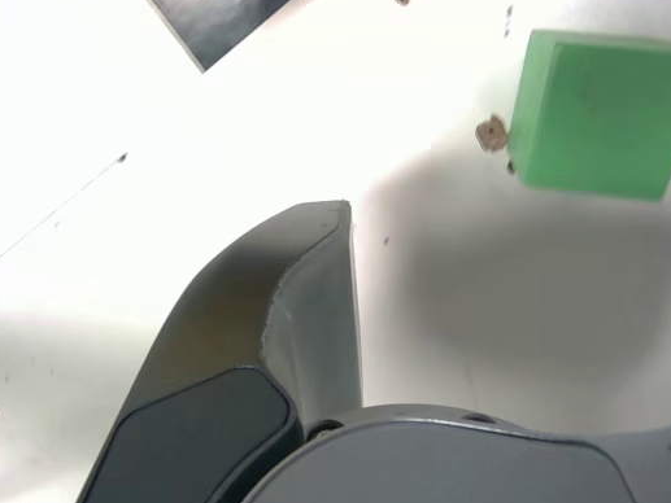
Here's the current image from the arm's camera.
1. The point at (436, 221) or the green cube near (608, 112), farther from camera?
The point at (436, 221).
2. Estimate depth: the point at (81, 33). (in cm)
18.9 cm.
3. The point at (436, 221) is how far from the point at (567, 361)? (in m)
0.088 m.
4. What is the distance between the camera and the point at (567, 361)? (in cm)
21.9 cm.
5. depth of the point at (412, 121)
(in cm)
18.4 cm.
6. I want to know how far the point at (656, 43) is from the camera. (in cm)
14.6 cm.
